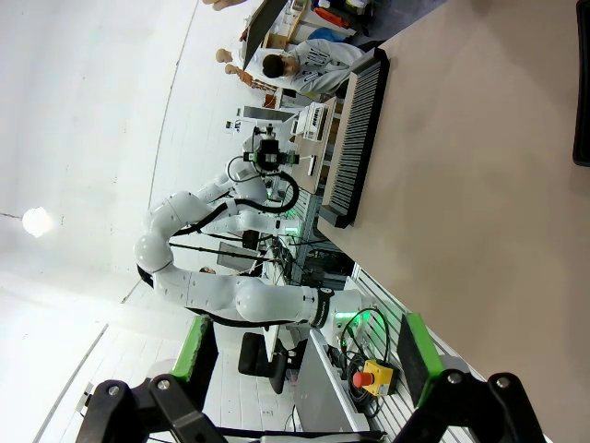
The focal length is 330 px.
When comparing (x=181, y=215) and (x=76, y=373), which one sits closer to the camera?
(x=181, y=215)

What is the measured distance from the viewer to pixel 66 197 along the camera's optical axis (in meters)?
4.60

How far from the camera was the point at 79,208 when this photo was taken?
4.70m

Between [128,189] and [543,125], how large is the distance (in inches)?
216.79

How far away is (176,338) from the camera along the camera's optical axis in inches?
150.02

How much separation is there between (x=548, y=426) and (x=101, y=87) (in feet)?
19.44

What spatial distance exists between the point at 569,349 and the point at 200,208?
100.0 centimetres

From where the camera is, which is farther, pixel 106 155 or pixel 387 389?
pixel 106 155

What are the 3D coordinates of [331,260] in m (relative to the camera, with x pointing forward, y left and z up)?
(2.511, -0.263, -0.241)

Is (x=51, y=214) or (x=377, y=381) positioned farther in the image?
(x=51, y=214)

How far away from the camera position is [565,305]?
24.6 cm

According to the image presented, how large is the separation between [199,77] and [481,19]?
5.17 metres

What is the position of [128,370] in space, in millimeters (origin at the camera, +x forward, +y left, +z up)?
(2940, 1757, -1476)

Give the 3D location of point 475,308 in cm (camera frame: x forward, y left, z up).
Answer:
(37.9, -23.1, -10.3)

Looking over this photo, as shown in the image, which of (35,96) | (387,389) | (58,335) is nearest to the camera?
(387,389)

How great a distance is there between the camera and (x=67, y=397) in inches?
86.76

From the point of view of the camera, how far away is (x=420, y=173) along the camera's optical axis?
57.1 centimetres

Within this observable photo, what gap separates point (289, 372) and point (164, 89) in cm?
446.6

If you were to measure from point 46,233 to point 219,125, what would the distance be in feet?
11.72

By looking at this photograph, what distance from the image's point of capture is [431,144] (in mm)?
544

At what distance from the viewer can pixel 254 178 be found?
1.04 m

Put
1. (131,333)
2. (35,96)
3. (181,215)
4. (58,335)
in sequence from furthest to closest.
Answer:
(35,96)
(131,333)
(58,335)
(181,215)

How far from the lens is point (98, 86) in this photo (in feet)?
14.29
